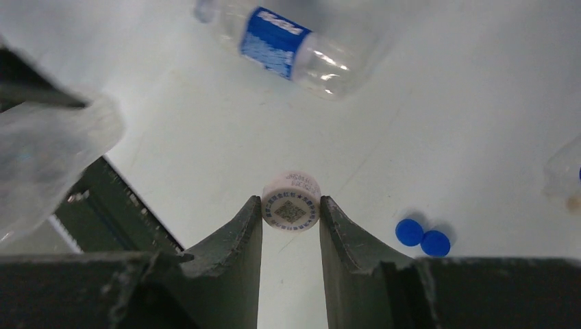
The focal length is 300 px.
The bottle at pixel (323, 61) appears at a camera distance of 33 cm.
From the image, the width of the white cap at pixel (291, 195) is estimated at 3 cm.
From the image, the width of the blue cap at pixel (408, 229) is estimated at 3 cm.
The scene depth at the white cap at pixel (291, 195) is 13 cm.
Seen from the camera, the blue cap at pixel (408, 229) lies at a depth of 34 cm.
